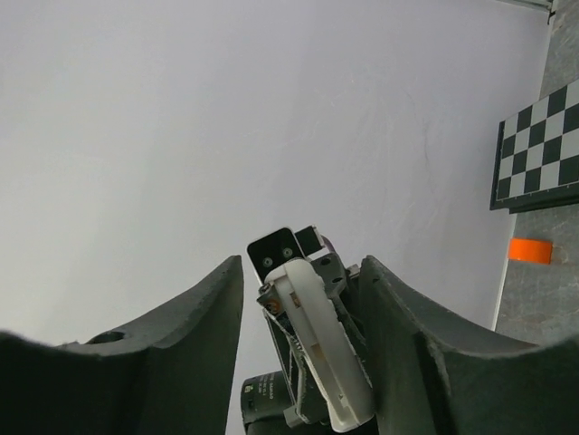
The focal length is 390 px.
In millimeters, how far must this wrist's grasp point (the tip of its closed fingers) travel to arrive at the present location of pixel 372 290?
40

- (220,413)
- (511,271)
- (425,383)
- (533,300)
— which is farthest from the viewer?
(511,271)

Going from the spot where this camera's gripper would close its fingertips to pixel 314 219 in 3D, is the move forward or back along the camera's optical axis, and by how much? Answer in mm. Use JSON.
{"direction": "forward", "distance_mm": 549}

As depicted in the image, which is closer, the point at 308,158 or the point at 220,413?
the point at 220,413

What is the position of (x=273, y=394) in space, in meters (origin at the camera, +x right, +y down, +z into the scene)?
(-0.012, 0.144, 0.317)

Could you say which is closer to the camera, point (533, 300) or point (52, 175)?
point (533, 300)

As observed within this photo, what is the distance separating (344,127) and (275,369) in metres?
0.45

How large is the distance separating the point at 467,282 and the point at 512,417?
2.426 ft

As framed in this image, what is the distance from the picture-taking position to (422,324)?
8.2 cm

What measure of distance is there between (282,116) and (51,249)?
46.1cm

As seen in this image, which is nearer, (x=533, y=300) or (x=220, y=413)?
(x=220, y=413)

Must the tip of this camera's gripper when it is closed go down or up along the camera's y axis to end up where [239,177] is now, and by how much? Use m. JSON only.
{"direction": "up", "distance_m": 0.088}

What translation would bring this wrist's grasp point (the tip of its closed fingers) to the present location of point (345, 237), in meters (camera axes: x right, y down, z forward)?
(0.096, 0.019, 0.552)

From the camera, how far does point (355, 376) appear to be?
113mm

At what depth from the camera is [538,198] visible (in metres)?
0.53

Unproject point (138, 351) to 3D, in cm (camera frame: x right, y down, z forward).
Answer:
(-2.4, 2.1, 6.2)

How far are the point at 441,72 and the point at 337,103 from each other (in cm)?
19.8

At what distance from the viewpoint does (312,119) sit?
0.69 m

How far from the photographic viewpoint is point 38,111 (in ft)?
2.22

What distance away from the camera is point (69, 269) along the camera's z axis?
2.254ft

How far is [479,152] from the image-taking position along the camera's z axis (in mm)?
702

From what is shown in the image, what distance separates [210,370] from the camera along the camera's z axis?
9.4 centimetres

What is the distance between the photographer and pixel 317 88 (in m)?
0.69

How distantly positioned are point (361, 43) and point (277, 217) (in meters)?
0.34

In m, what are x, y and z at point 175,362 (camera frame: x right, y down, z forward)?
(-0.020, 0.026, 0.070)

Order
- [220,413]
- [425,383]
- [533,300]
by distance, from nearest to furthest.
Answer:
[425,383]
[220,413]
[533,300]

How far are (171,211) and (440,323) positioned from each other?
0.65 meters
